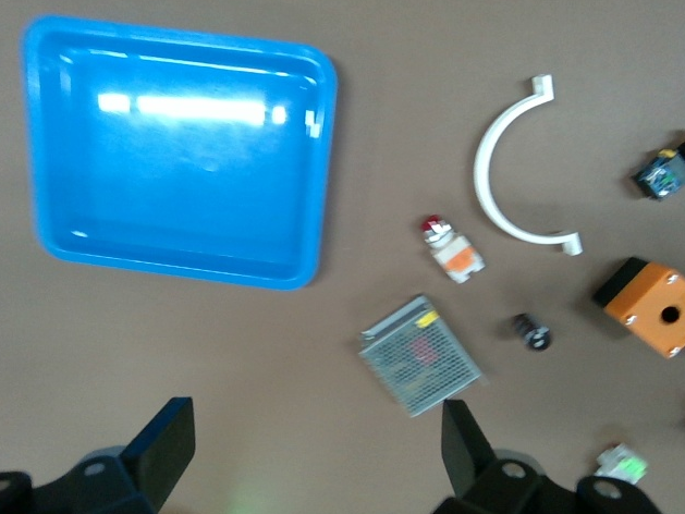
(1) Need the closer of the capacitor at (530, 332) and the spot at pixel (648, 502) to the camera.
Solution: spot at pixel (648, 502)
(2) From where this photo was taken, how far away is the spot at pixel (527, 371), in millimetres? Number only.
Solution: 535
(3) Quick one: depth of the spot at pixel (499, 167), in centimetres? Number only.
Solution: 47.4
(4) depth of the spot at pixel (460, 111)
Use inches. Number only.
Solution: 18.2
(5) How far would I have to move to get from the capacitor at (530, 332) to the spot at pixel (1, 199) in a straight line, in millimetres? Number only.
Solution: 646
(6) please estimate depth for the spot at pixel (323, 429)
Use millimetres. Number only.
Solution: 571
